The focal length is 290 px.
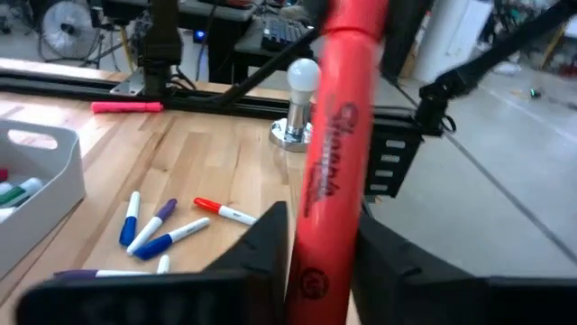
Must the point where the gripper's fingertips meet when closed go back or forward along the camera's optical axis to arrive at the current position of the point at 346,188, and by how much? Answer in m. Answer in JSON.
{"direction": "back", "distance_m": 0.029}

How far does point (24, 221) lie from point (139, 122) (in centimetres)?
29.7

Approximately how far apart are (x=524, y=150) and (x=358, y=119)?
131.09 inches

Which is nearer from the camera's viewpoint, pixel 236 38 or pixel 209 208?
pixel 209 208

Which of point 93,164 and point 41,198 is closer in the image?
point 41,198

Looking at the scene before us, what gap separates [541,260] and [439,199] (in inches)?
22.09

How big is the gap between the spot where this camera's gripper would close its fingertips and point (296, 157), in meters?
0.407

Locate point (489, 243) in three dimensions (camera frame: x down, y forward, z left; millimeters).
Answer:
(417, 1548, -1066)

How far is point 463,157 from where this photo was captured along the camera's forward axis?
2342 mm

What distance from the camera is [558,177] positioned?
2.312 meters

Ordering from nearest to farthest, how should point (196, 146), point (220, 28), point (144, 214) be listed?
point (144, 214) → point (196, 146) → point (220, 28)

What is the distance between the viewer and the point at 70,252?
30.0cm

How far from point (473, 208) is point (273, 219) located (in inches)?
80.99

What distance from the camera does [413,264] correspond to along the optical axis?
0.209 feet

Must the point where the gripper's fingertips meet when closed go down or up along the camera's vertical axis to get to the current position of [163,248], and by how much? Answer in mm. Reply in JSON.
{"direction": "down", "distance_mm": 71}

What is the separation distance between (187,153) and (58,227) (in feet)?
0.658

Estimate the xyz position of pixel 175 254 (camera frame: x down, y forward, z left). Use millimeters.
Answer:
(97, 317, 126)

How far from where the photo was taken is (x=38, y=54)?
112.75 inches

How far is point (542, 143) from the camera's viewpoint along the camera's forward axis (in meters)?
2.840

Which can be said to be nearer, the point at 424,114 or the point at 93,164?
the point at 93,164

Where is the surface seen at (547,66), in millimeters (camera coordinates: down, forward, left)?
(-1533, 4481, -3982)

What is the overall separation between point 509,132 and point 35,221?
367.8cm

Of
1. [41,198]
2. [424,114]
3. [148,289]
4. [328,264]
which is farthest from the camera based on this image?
[424,114]

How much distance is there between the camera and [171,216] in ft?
1.184

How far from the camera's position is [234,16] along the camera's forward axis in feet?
2.620

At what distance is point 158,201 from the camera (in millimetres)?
379

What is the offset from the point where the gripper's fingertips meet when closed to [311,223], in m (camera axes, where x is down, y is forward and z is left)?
(-0.003, -0.029, 0.004)
